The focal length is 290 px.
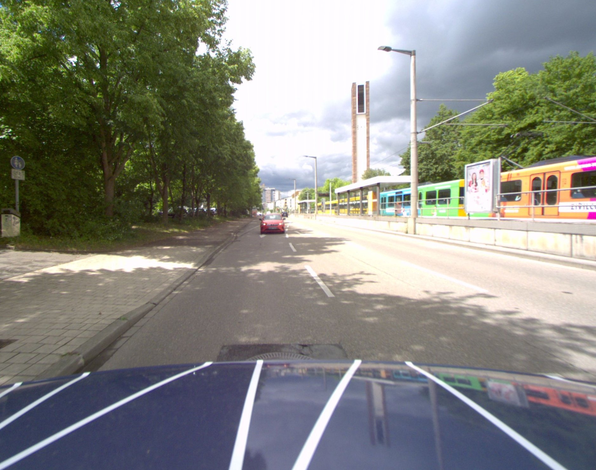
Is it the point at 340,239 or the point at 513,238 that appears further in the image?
the point at 340,239

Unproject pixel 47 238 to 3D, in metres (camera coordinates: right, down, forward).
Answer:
(-9.64, 0.15, 9.95)

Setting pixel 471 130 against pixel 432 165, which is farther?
pixel 432 165

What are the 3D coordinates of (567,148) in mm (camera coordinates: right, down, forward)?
(17911, -5992, 21880)

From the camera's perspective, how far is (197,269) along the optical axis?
27.5 feet

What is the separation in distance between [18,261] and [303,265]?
7.91 m

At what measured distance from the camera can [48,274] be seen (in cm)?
628

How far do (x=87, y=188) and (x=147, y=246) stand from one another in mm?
3580

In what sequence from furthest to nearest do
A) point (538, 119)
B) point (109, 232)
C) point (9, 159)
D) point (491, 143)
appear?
1. point (491, 143)
2. point (538, 119)
3. point (109, 232)
4. point (9, 159)

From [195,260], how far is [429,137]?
33661 millimetres

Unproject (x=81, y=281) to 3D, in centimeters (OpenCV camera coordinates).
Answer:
(-492, 108, 603)

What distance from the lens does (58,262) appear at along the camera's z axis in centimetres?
744

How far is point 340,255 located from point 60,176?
419 inches

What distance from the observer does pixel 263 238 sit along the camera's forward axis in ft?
55.4

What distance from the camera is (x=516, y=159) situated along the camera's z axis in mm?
22685

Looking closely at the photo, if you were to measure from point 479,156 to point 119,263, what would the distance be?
1079 inches

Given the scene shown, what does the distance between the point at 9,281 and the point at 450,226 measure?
14519 mm

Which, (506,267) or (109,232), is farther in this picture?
(109,232)

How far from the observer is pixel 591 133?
68.4 ft

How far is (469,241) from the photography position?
39.2 ft

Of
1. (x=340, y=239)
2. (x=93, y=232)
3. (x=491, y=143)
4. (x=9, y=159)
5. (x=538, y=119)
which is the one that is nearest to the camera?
(x=9, y=159)

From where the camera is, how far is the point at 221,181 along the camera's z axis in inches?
1016

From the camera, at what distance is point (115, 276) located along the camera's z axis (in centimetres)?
679
